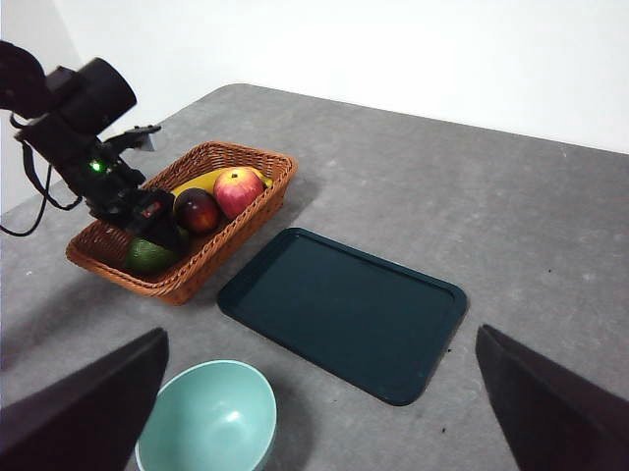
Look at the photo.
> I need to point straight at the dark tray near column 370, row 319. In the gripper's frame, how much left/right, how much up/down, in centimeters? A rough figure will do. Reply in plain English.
The in-plane displacement from the gripper axis to the dark tray near column 370, row 319 amounts to 5 centimeters right and 20 centimeters down.
